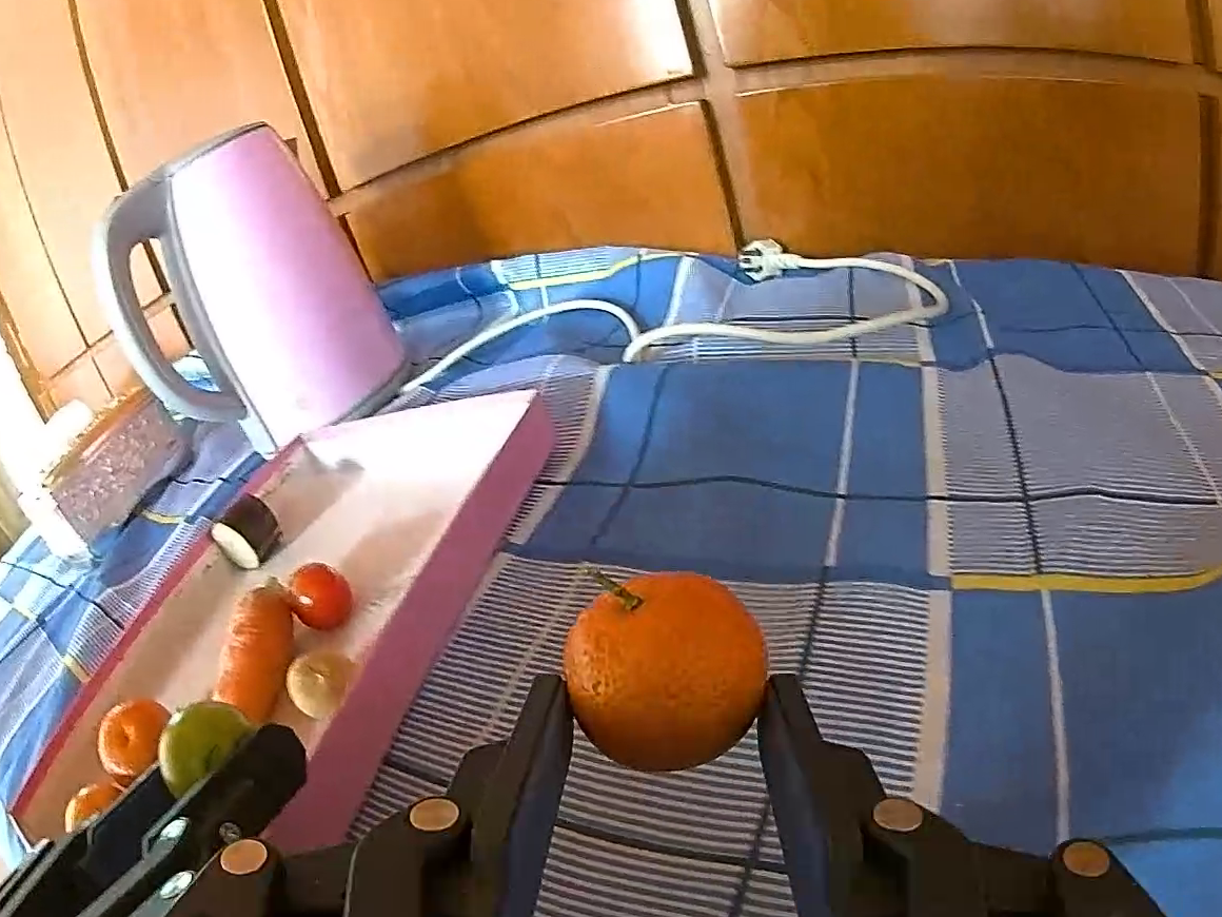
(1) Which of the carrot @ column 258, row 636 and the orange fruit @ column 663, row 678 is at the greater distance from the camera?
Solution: the carrot
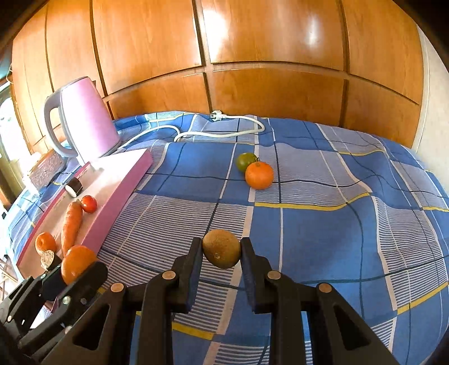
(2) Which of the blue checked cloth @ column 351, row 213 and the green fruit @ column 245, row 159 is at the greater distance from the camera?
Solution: the green fruit
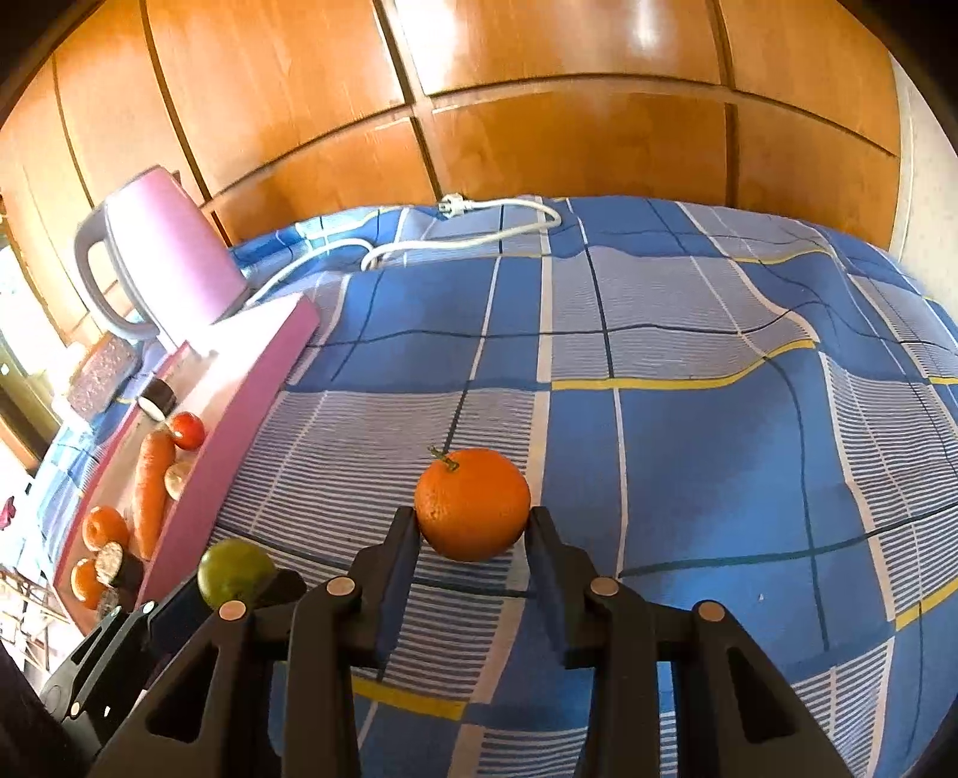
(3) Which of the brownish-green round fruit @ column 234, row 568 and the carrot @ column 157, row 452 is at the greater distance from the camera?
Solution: the carrot
